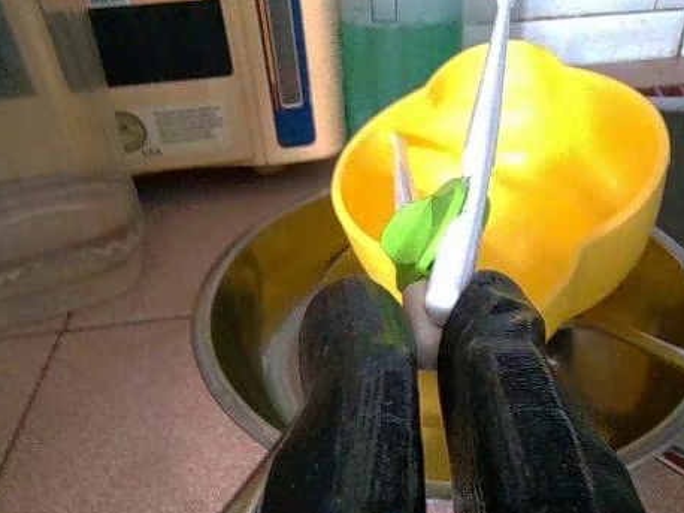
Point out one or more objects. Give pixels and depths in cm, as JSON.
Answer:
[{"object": "yellow bowl", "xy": [571, 165], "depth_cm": 22.2}, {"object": "green joint", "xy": [418, 231], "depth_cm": 12.2}]

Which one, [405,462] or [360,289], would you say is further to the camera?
[360,289]

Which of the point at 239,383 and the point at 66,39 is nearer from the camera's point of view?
the point at 239,383

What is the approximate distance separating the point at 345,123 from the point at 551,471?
267 millimetres

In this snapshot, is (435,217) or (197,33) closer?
(435,217)

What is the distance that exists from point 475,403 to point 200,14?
24.3 cm

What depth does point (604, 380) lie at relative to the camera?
0.609ft

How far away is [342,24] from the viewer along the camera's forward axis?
0.925 ft

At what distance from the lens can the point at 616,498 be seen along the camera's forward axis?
0.058m

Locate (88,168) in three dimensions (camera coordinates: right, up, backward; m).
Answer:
(-0.106, 0.037, -0.264)

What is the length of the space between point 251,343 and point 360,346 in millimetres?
138

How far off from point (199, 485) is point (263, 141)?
6.87 inches

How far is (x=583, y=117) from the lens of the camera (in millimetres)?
218

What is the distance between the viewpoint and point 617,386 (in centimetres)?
18.0

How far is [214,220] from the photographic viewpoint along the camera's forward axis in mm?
301

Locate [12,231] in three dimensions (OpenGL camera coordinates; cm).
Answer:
(-12.9, 1.0, -24.8)

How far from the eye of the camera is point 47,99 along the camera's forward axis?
0.801 feet

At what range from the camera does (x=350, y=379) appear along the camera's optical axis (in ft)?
0.240
